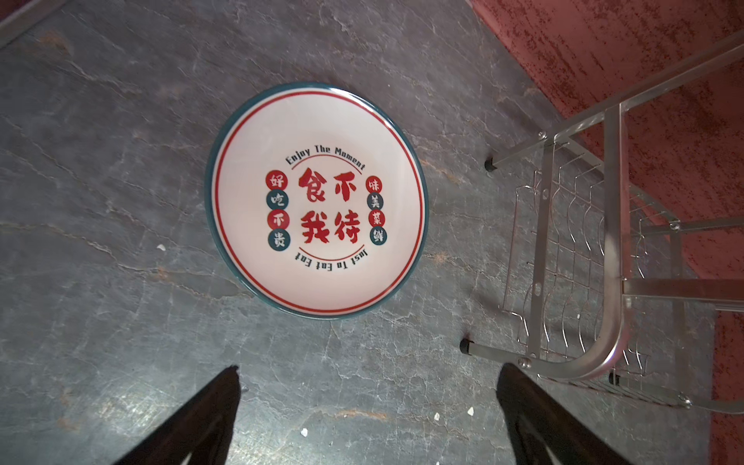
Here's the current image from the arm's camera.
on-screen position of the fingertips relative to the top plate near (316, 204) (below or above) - below
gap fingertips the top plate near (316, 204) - 175 millimetres
